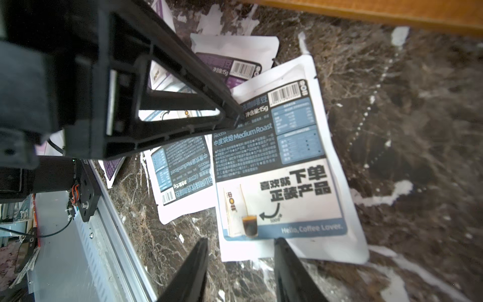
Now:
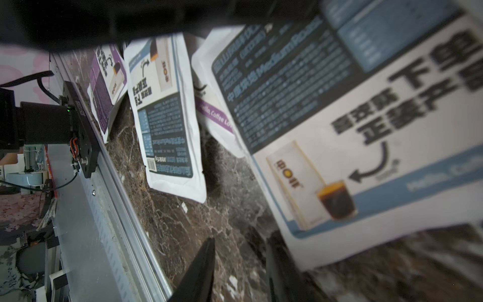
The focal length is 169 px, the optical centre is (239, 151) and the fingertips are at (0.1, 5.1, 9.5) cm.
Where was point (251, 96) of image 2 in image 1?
[226, 148]
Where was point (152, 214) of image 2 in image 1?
[152, 248]
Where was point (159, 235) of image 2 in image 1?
[158, 267]
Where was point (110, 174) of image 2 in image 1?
[110, 216]
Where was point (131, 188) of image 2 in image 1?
[131, 227]
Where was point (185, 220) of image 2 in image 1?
[182, 249]
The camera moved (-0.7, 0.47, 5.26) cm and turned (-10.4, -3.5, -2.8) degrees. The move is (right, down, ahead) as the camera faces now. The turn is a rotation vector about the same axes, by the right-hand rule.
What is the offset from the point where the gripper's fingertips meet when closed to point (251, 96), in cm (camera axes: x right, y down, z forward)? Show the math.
Match in image 1: (226, 148)
Lens distortion: small, but non-square pixels can throw off triangulation
Depth ≈ 8.1 cm
Right of the camera ≈ 0.6 cm
Down from the camera ≈ -2.4 cm
From the fingertips = (right, down, depth) − fingertips = (0.6, -2.4, 8.1) − (0.1, 5.1, 9.5) = (0.5, -7.5, -1.4) cm
Between the fingers? no
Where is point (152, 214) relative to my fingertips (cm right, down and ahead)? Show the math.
Match in image 1: (152, 248)
Lens distortion: small
Corrected for the turn = (152, 248) rotated by (10.4, 3.5, 2.8) degrees = (167, 205)
Shift in x = 167 − 152 = 15 px
Pixels from centre = 167 − 239 = -72 px
Depth = (focal length × move right − pixels from centre × move ahead) / shift = (169 × (-0.7) − (-72) × 5.26) / 15 = (-118.3 − (-378.72)) / 15 = 260.42 / 15 = 17.4 cm
Right of the camera ≈ -9.0 cm
Down from the camera ≈ 6.0 cm
From the fingertips = (right, down, depth) − fingertips = (-9.0, 6.0, 17.4) − (0.1, 5.1, 9.5) = (-9.1, 0.9, 7.9) cm
Between the fingers? no
